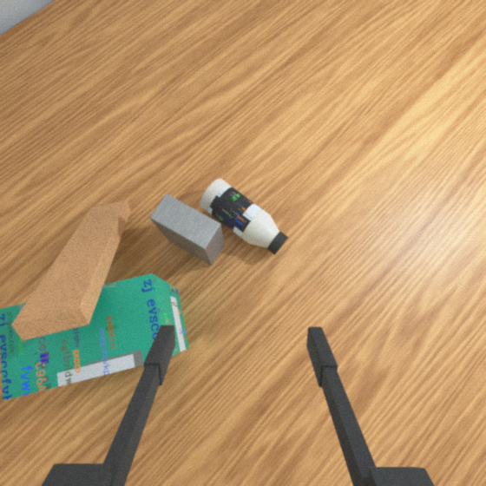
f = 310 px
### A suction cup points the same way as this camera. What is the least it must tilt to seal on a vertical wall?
roughly 75°

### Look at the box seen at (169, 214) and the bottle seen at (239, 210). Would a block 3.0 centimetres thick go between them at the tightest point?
no

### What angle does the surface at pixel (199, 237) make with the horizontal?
roughly 0°

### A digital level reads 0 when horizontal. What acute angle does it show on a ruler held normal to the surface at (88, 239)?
roughly 44°

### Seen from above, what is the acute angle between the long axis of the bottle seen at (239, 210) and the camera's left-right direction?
roughly 38°

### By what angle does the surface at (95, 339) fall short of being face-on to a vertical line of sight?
roughly 0°

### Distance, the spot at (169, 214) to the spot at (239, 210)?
roughly 9.5 centimetres

